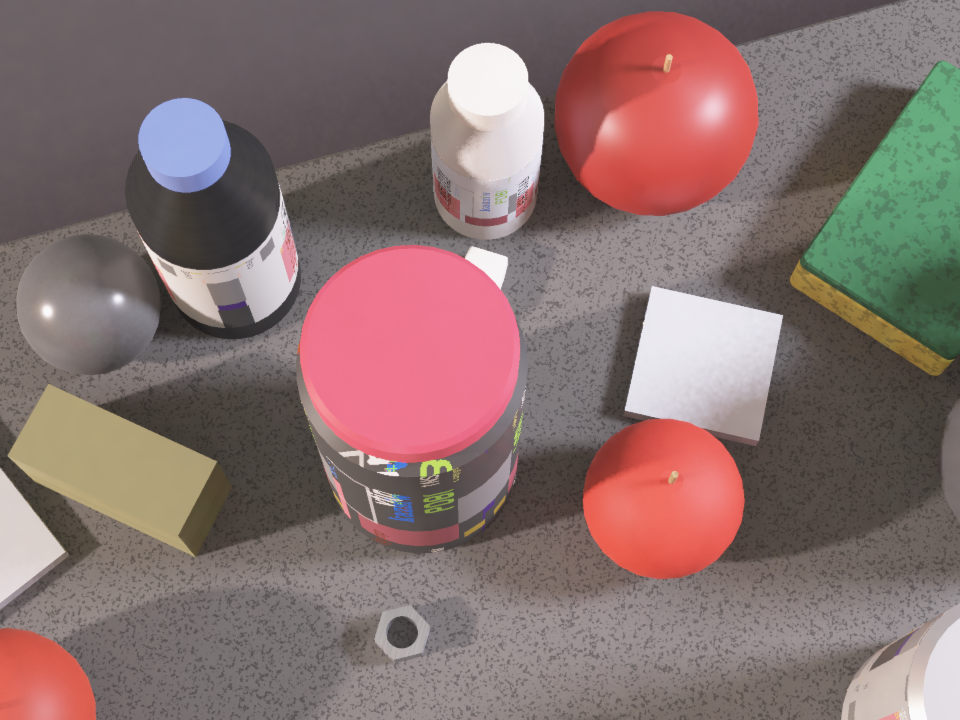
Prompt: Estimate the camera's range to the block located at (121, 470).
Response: Close to 63 cm.

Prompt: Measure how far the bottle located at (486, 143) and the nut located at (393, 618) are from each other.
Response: Best guess: 19 cm.

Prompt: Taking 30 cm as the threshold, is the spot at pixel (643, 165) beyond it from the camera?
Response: Yes.

